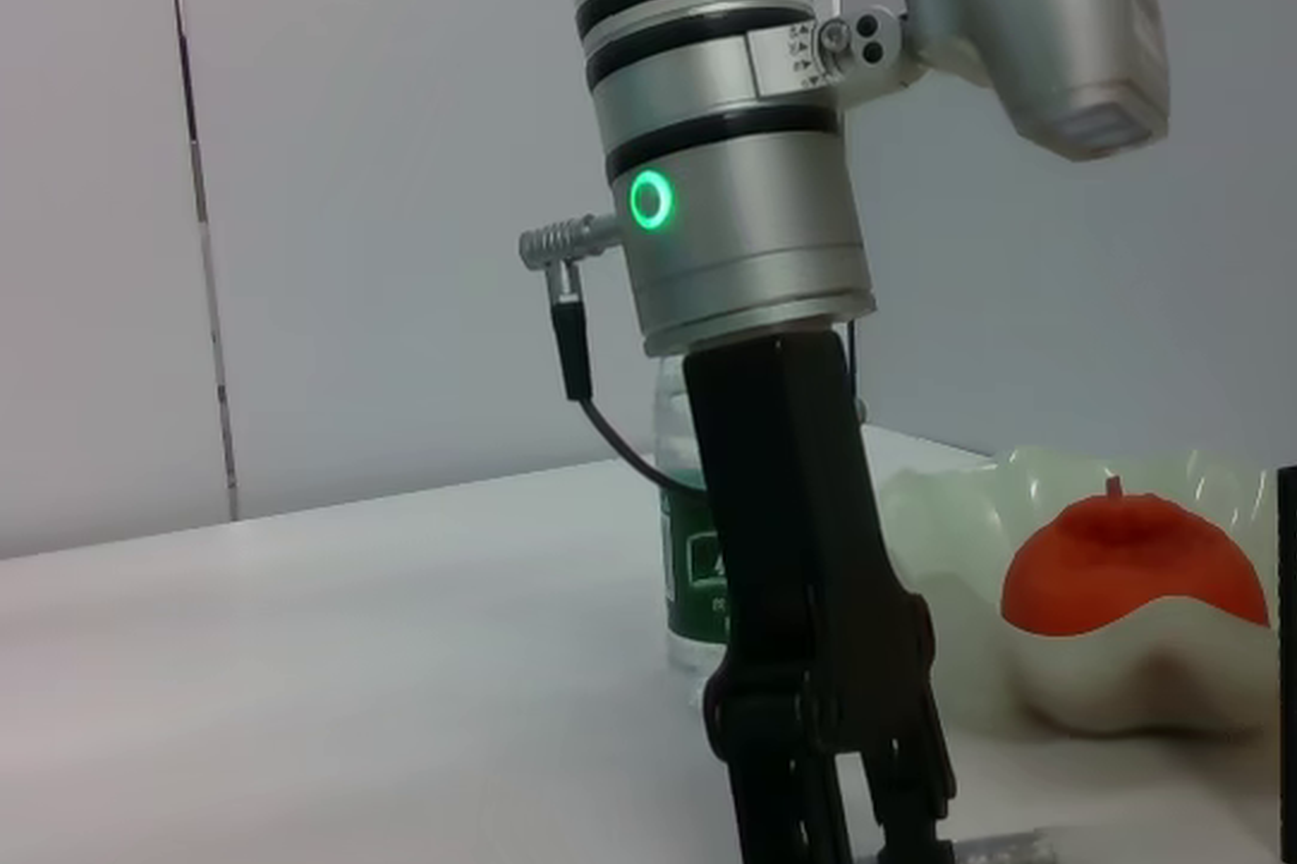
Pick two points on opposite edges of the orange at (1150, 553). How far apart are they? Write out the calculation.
Actual span ≈ 7.5 cm
Opposite edges: (1013, 560), (1240, 549)
Apparent span = √((1240 − 1013)² + (560 − 549)²) = 227 px
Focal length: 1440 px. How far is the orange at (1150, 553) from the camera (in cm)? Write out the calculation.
Distance = focal length × actual span / apparent span = 1440 × 7.5 / 227 = 47.6 cm
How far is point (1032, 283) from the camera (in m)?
0.843
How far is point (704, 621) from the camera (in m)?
0.505
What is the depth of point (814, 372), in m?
0.309
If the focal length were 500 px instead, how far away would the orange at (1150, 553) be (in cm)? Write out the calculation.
Distance = focal length × actual span / apparent span = 500 × 7.5 / 227 = 16.5 cm
